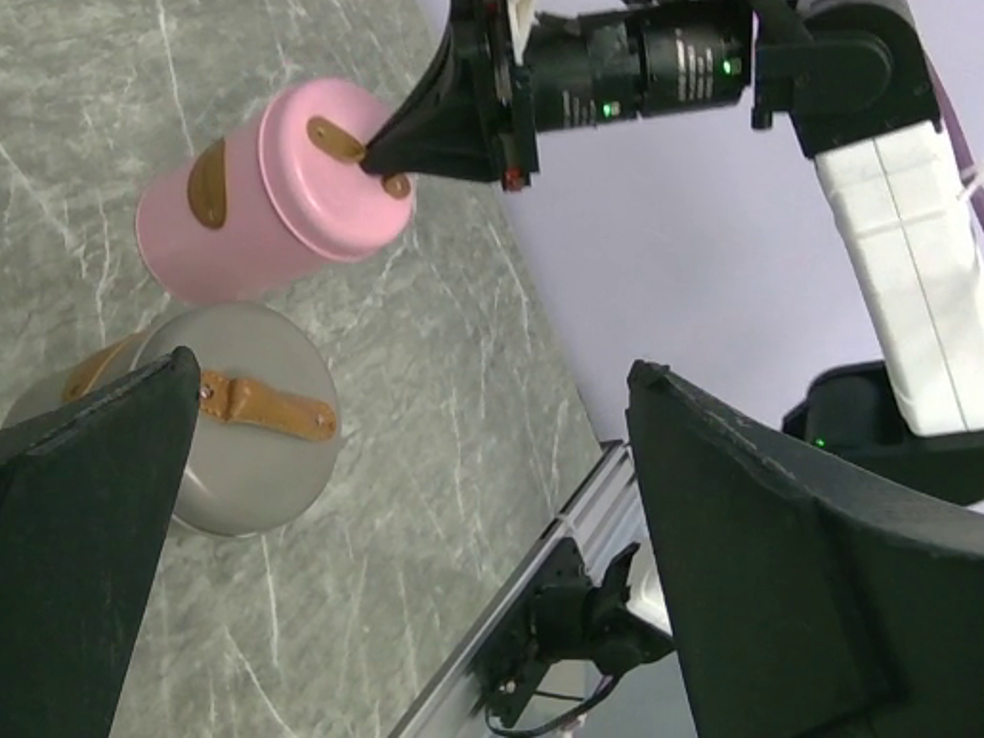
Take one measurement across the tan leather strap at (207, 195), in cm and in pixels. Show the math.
Real size ≈ 4.6 cm
Edge pixels: (207, 150), (207, 226)
Size in pixels = 226 − 150 = 76 px
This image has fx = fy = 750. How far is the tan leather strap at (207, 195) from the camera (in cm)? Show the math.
Depth = focal length × real size ÷ size in pixels = 750 × 4.6 ÷ 76 = 45.4 cm
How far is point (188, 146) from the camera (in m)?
0.551
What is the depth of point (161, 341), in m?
0.318
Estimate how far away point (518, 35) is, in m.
0.340
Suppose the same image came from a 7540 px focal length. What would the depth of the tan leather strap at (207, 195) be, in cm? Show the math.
Depth = focal length × real size ÷ size in pixels = 7540 × 4.6 ÷ 76 = 456.4 cm
